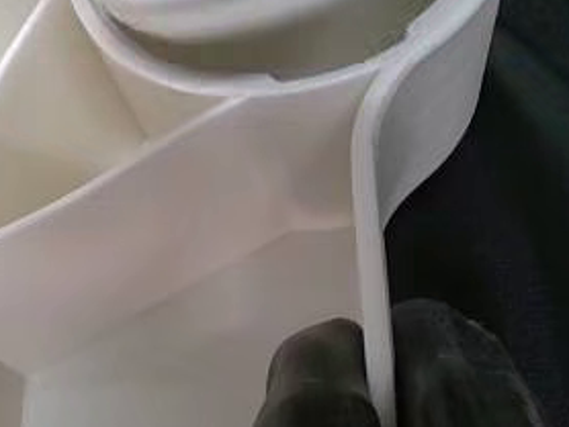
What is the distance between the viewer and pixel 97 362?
12.1cm

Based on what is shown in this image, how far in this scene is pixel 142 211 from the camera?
0.104 metres

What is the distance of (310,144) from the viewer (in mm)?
98

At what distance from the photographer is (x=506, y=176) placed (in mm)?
133

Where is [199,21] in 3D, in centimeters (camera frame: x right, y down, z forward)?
(-0.9, -2.0, 9.2)

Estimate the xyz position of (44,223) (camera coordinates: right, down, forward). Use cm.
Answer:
(-2.8, 0.1, 9.9)

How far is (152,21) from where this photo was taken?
0.093m

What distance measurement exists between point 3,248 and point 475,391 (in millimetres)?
62

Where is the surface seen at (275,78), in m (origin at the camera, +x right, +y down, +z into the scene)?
(-0.001, -0.015, 0.093)

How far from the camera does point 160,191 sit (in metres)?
0.101

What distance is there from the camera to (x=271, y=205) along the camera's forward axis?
0.113 metres

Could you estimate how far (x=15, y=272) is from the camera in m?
0.105

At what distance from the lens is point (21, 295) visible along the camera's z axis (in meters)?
0.109
